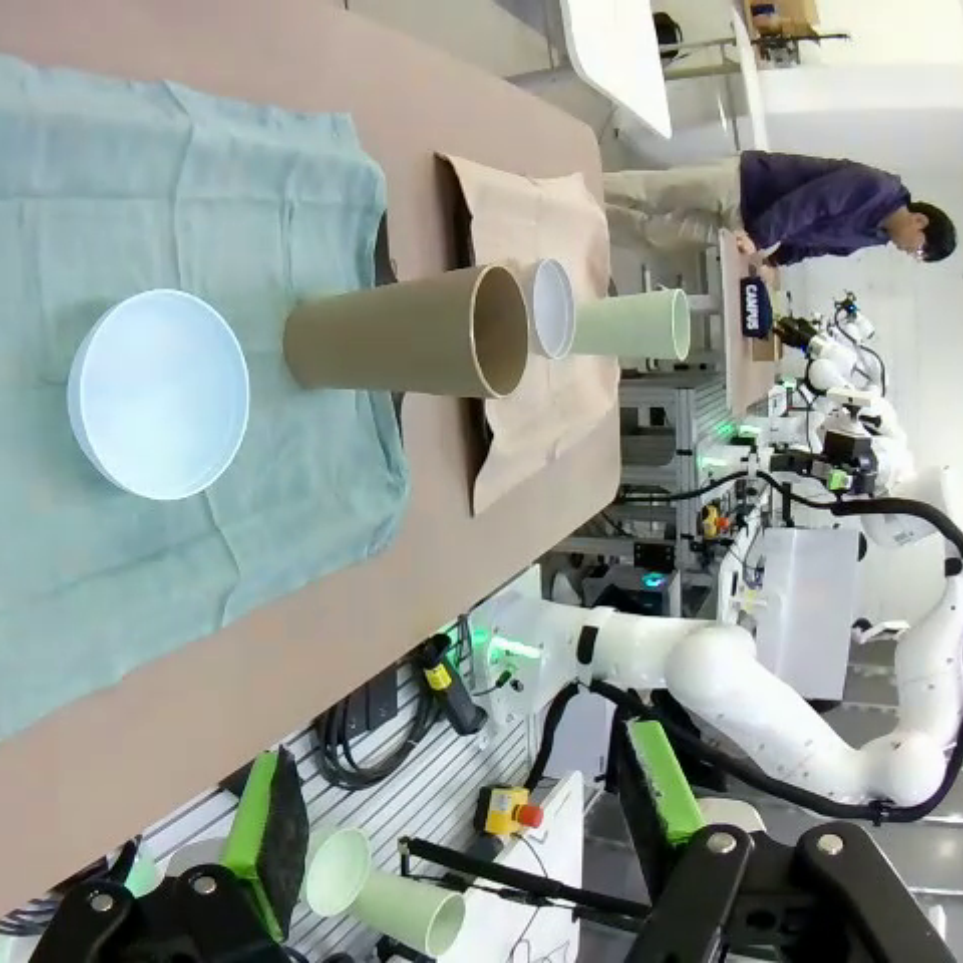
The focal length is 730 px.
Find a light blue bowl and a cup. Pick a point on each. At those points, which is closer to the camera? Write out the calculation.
Light blue bowl: pixel (159, 396), depth ~ 41.5 cm
Cup: pixel (446, 332), depth ~ 46.0 cm
Compare the depths: 41.5 < 46.0
Closer to the camera: light blue bowl
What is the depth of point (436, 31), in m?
2.001
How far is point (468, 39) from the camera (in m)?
2.172
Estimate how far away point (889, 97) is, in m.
3.047
